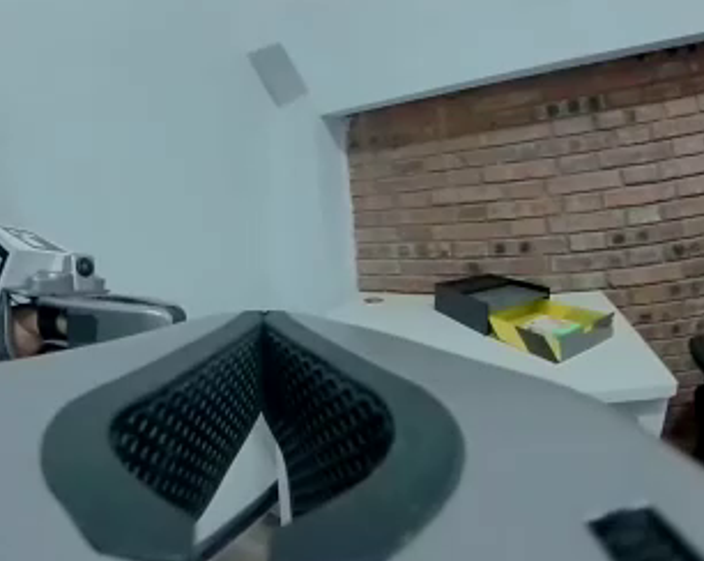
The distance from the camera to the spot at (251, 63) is 99.8cm.
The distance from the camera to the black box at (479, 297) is 97.1cm.
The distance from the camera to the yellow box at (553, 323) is 83.1cm.
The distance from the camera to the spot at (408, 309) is 114.9cm.
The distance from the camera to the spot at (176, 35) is 71.1cm.
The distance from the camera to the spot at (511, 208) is 112.0cm.
